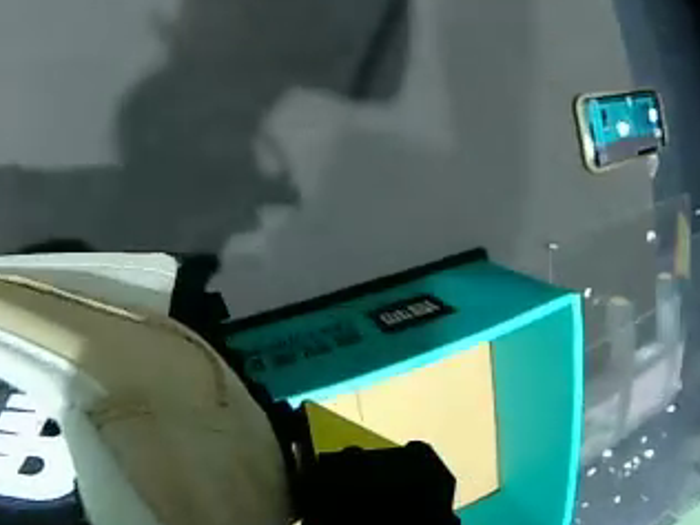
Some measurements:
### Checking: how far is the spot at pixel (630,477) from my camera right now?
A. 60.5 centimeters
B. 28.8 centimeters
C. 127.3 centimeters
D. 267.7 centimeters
A. 60.5 centimeters

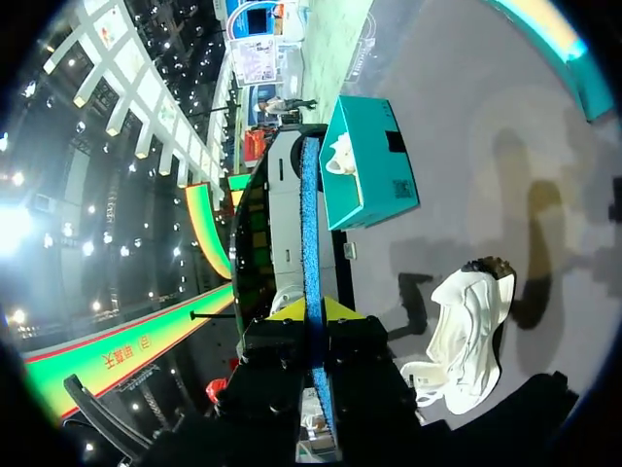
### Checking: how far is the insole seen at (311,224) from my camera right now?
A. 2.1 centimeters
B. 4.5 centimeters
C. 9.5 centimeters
C. 9.5 centimeters

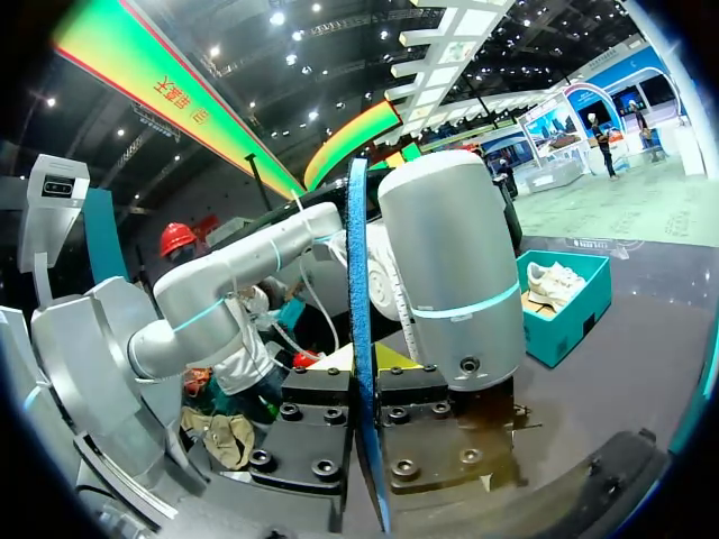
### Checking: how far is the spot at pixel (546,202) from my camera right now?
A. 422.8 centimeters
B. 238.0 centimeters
A. 422.8 centimeters

